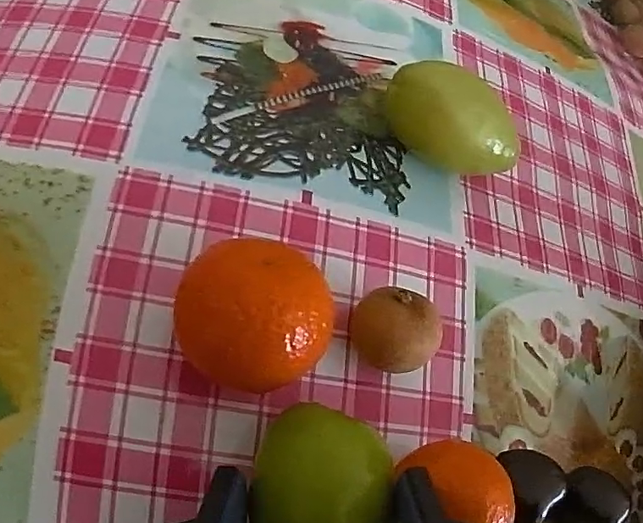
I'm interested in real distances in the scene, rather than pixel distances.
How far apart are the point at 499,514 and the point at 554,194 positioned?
0.15m

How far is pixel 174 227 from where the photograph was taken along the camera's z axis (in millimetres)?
154

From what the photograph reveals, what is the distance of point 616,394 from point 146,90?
0.22 metres

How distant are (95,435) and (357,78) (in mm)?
163

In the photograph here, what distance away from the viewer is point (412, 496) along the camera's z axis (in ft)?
0.33

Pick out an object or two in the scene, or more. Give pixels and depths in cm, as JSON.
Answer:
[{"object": "green mango", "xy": [319, 509], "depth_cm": 10.5}]

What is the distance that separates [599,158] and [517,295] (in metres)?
0.12

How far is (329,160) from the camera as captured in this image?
0.18 meters

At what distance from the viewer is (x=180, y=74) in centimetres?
17.6

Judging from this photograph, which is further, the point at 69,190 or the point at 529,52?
the point at 529,52

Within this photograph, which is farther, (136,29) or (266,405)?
(136,29)

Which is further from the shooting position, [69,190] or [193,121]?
[193,121]

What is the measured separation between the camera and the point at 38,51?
160mm

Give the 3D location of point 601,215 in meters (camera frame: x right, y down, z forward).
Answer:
(0.139, -0.027, 0.233)

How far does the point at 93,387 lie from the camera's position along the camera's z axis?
0.422 ft

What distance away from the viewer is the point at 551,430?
176 millimetres

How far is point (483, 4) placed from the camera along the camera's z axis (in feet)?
0.86

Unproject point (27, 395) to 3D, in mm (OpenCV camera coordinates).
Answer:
(-80, 34, 121)
